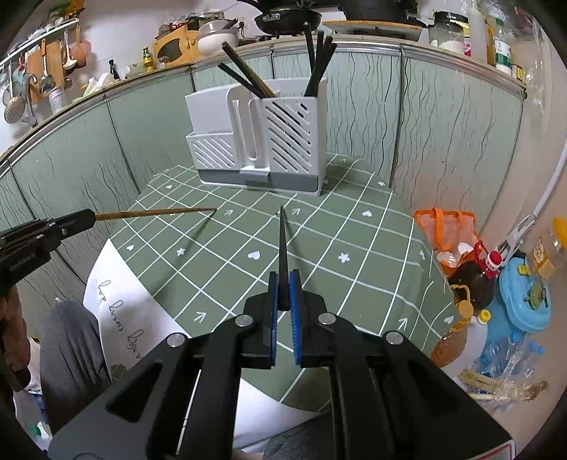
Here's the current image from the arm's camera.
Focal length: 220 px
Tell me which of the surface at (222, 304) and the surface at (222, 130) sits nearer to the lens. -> surface at (222, 304)
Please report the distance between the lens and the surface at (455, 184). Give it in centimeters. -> 55.9
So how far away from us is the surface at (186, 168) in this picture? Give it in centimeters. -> 49.5
